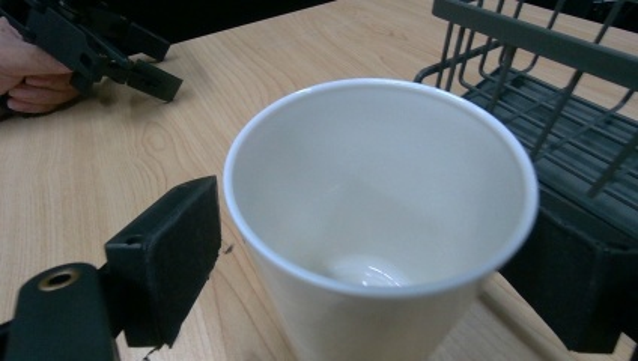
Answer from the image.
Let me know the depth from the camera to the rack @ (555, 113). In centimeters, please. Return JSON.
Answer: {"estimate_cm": 13.3}
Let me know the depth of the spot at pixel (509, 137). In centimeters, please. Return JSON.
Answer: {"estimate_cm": 8.4}
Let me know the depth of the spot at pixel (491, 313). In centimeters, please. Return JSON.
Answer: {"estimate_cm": 15.1}
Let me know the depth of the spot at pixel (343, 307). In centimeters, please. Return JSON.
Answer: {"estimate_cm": 6.2}
